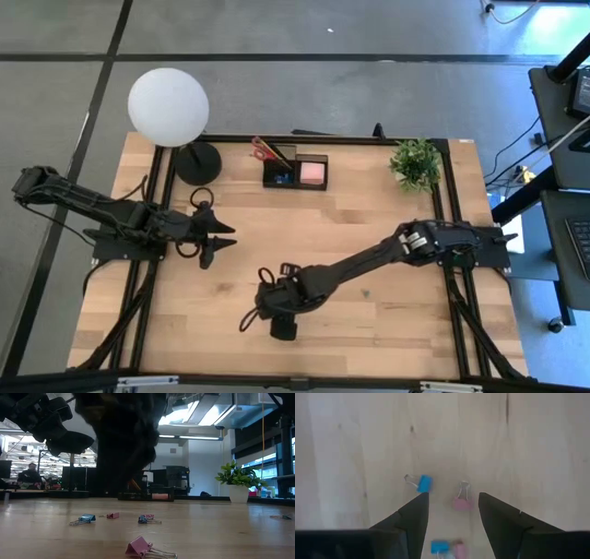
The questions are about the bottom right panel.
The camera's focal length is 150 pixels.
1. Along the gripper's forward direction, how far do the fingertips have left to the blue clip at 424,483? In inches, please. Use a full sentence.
Along the tool axis, the blue clip at 424,483 sits beyond the tool tip by 1.0 in.
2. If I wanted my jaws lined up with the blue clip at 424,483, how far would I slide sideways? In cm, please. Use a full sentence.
The left/right displacement of the blue clip at 424,483 relative to the tool tip is 2.7 cm left.
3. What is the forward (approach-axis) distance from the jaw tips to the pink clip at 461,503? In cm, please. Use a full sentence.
Measured along the approach axis, the fingertips are short of the pink clip at 461,503 by 2.0 cm.
